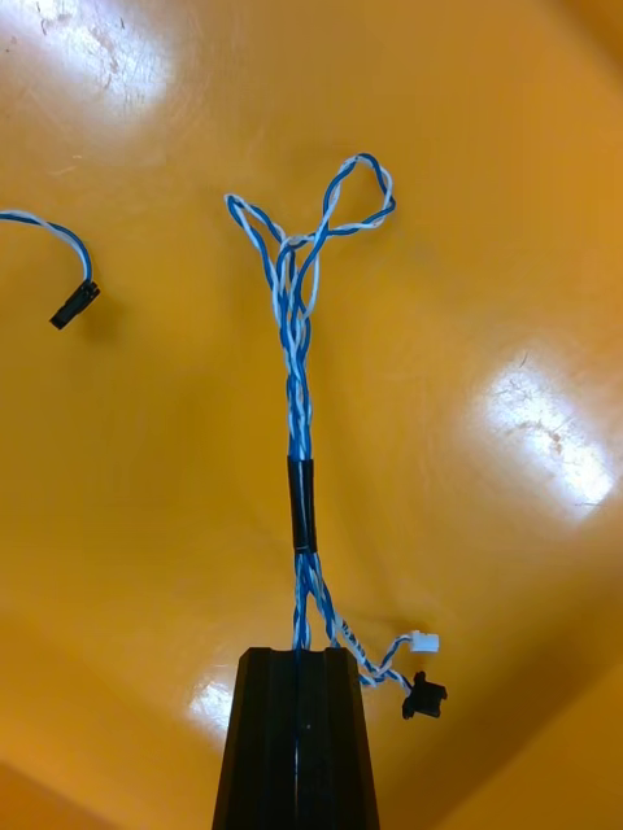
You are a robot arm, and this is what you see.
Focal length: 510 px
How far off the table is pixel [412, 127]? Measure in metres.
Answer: 0.000 m
